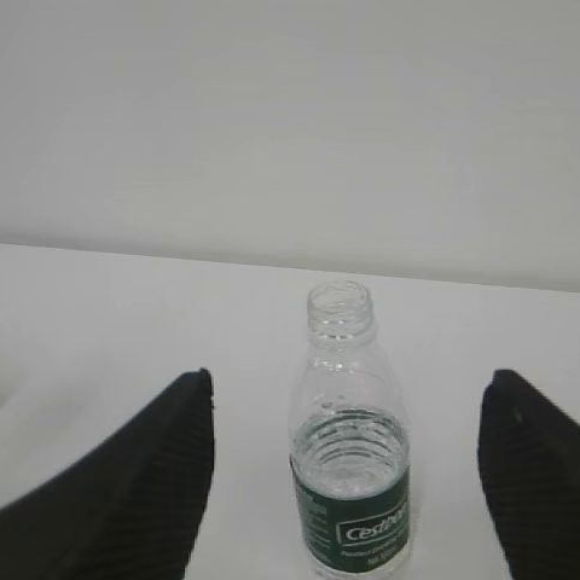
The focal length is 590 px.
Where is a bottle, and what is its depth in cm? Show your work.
Location: (349, 441)
Opposite edges: (288, 431), (407, 428)
Size in pixels = √((407 - 288)² + (431 - 428)²) = 119 px
Physical size ≈ 5.8 cm
Distance = focal length · physical size / size in pixels = 590 · 5.8 / 119 = 28.8 cm
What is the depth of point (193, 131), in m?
0.545
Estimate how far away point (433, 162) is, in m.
0.511
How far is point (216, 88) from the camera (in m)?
0.514
